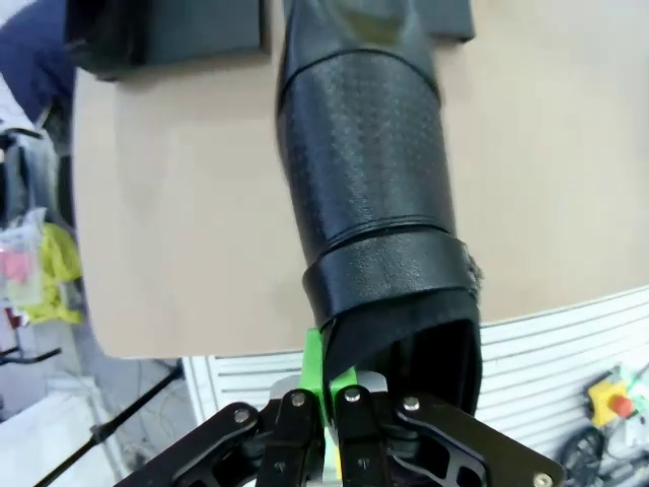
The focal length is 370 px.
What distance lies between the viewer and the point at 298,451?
0.086 metres

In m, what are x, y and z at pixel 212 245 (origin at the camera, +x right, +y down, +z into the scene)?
(-0.136, -0.006, 0.426)

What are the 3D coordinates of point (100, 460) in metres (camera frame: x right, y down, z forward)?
(-1.051, 0.980, 1.288)

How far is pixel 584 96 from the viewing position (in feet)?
1.308

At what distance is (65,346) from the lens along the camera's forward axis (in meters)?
1.389

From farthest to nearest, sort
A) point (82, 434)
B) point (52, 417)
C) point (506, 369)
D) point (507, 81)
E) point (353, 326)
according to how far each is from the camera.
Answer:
point (82, 434) → point (52, 417) → point (506, 369) → point (507, 81) → point (353, 326)

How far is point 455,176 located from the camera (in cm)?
41.3

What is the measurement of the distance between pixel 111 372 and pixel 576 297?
1.713m

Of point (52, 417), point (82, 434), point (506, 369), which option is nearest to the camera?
point (506, 369)

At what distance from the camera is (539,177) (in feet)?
1.342

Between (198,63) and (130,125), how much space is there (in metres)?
0.120

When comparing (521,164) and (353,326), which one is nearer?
(353,326)

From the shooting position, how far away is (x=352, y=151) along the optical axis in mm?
122

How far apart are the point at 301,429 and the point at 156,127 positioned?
43.7 cm

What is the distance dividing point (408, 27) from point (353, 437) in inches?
5.86

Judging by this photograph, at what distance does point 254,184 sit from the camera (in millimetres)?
420

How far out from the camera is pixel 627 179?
404mm

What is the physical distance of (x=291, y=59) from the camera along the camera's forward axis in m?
0.129

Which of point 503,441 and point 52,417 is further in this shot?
point 52,417

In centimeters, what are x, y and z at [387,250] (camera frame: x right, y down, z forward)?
(1.9, 0.0, 11.2)

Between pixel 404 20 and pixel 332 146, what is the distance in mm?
66

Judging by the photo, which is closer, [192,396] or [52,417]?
[192,396]

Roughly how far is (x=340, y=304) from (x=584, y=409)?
0.748m
